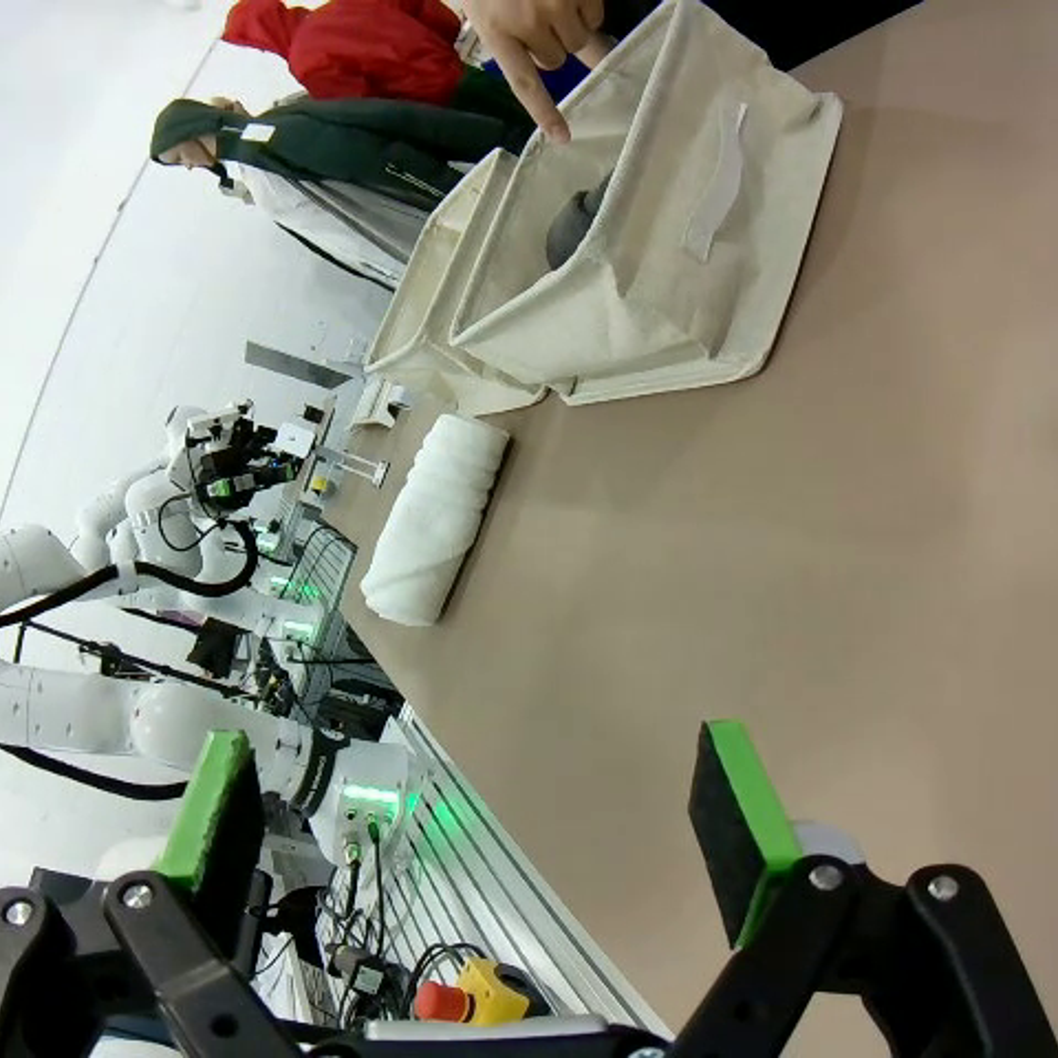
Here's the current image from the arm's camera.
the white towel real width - 3.3 inches
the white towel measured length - 8.2 inches
